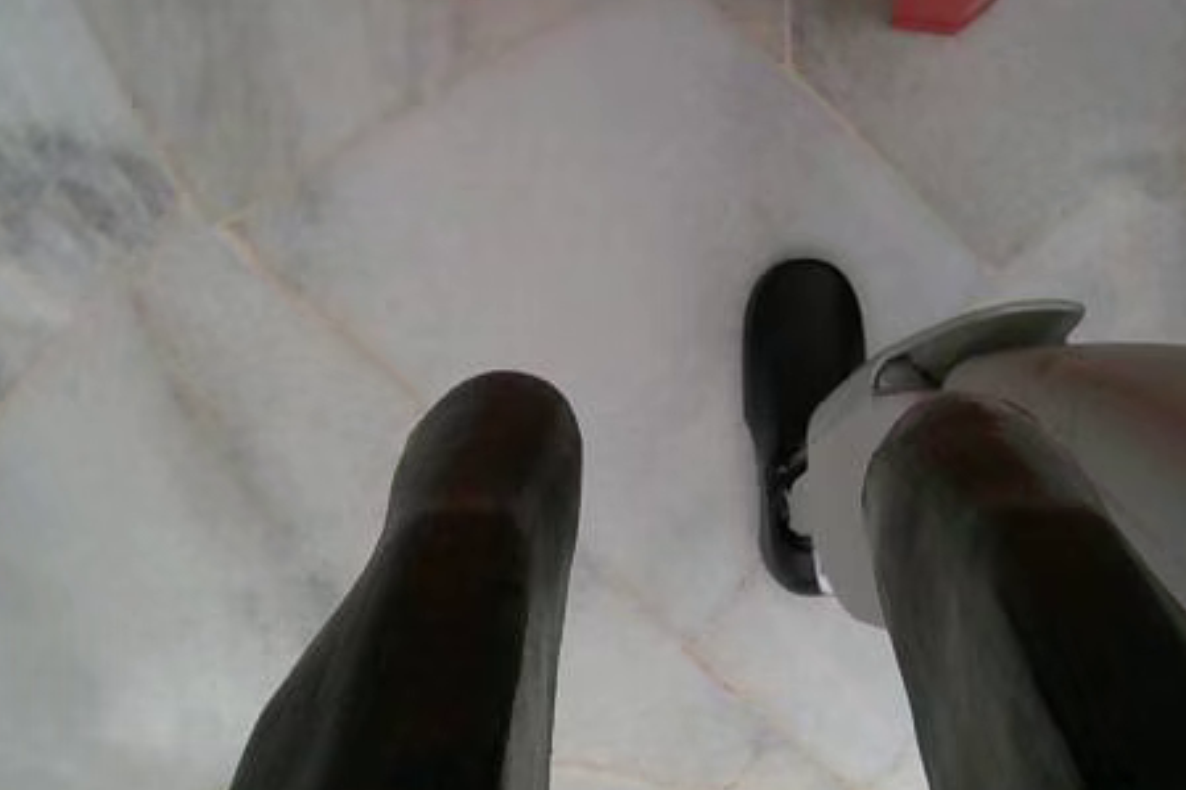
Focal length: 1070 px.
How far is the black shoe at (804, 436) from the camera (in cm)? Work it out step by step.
Real span ~ 19.8 cm
Opposite edges: (804, 260), (804, 593)
Span in pixels = 593 - 260 = 333 px
Depth = focal length * real span / span in pixels = 1070 * 19.8 / 333 = 63.6 cm
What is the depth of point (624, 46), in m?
0.63
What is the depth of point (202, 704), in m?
0.70
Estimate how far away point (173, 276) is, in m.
0.66
